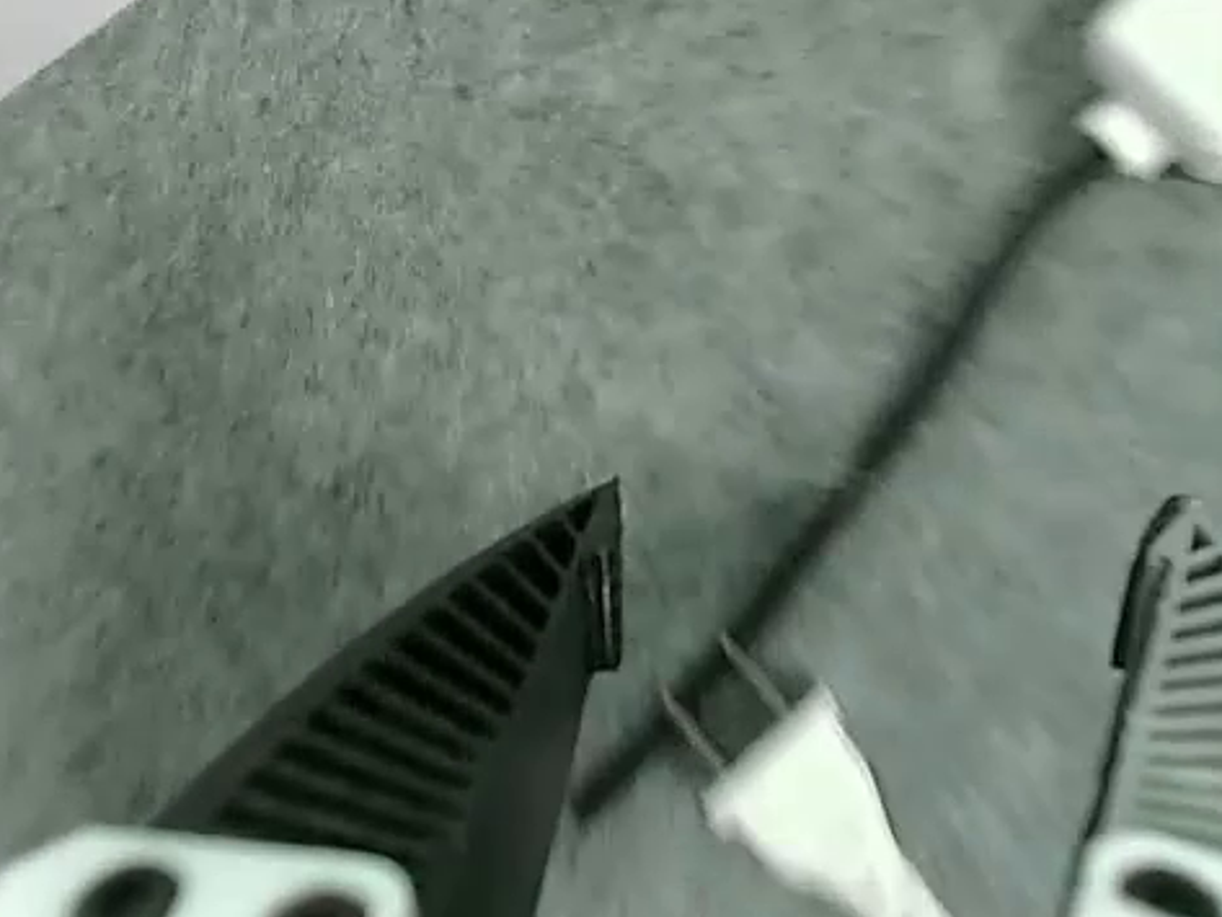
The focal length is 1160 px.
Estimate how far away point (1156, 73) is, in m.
0.163
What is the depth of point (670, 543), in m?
0.184
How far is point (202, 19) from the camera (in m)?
0.233
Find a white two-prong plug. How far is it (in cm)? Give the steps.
Location: (825, 827)
Edge pixels: (754, 851), (876, 785)
Size in pixels = sqrt((876 - 754)^2 + (851 - 785)^2) = 139 px
True size ≈ 2.0 cm
Depth = focal length * true size / size in pixels = 1160 * 2.0 / 139 = 16.7 cm
